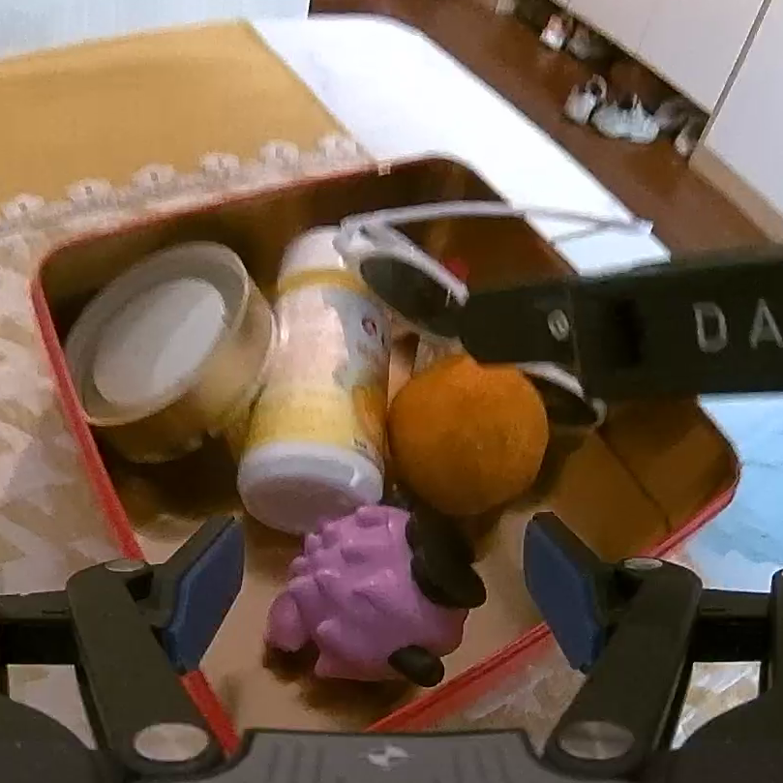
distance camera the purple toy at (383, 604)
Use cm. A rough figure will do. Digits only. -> 18
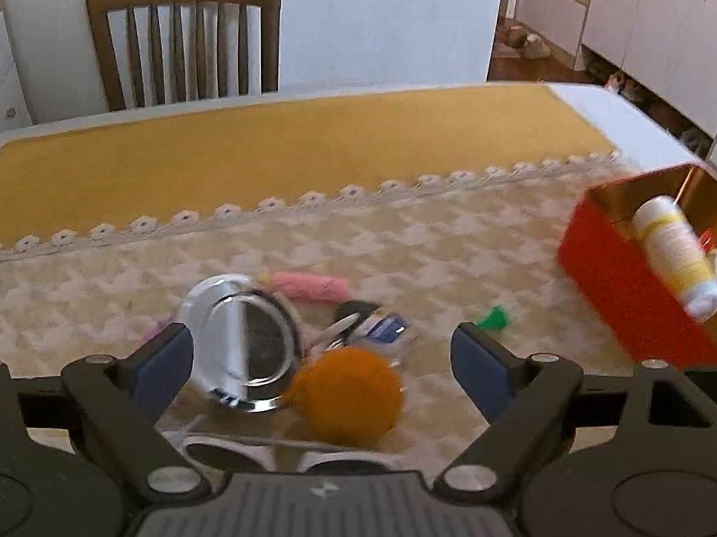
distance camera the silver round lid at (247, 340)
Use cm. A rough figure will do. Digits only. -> 25
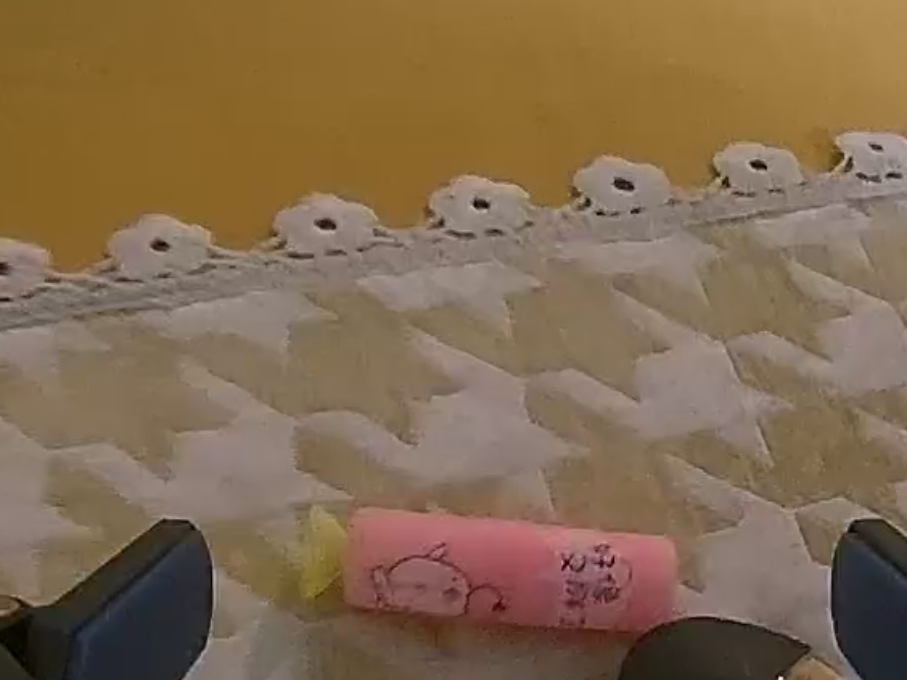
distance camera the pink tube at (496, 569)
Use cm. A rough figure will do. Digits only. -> 18
